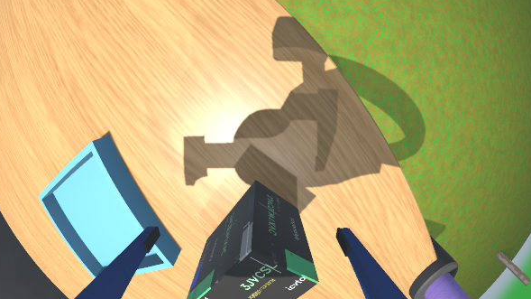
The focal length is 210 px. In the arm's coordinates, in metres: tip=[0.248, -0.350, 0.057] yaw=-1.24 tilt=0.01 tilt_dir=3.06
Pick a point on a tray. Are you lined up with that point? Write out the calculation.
Tray: at (101, 212)
Where the gripper would land: (250, 192)
Gap right in the picture ~ -0.165 m
Gap up in the picture ~ -0.031 m
Picture right, in the arm's axes = (cos(yaw), sin(yaw)) = (cos(-1.24), sin(-1.24)) = (0.325, -0.946)
Picture up, in the arm's axes = (-sin(yaw), cos(yaw)) = (0.946, 0.325)
Move = gap right * picture right + gap up * picture up = -0.165 * (0.325, -0.946) + (-0.031) * (0.946, 0.325) = (-0.083, 0.146) m
Goal = tip + move = (0.248, -0.350) + (-0.083, 0.146) = (0.165, -0.204) m
Length of the move = sqrt((-0.083)**2 + 0.146**2) = 0.168 m
Lined up (within 0.02 m)? 0.168 >= 0.02, so no
